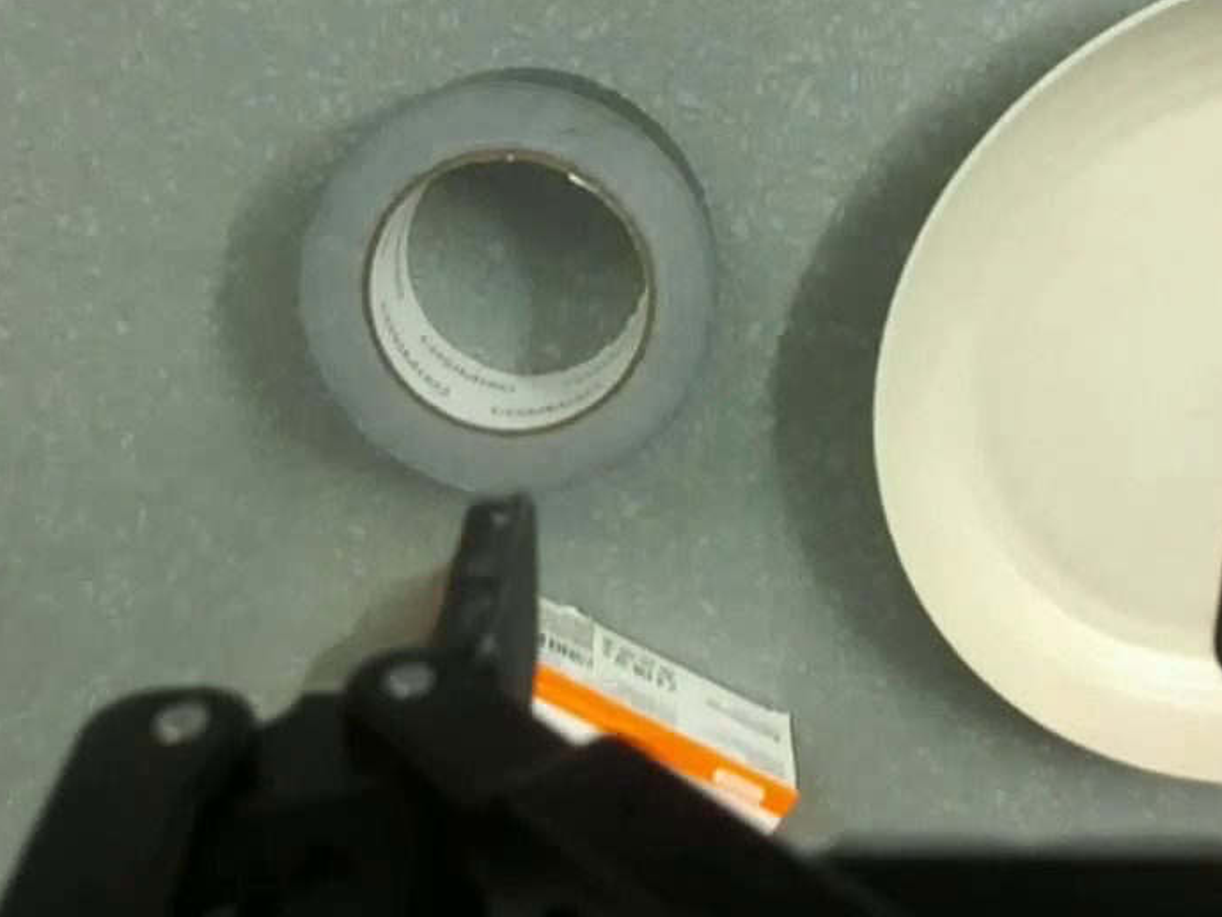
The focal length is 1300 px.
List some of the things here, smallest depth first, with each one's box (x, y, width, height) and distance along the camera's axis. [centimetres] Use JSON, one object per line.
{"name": "gray duct tape roll", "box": [300, 73, 415, 418], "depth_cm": 37.8}
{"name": "orange and white box", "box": [534, 601, 264, 231], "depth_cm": 41.2}

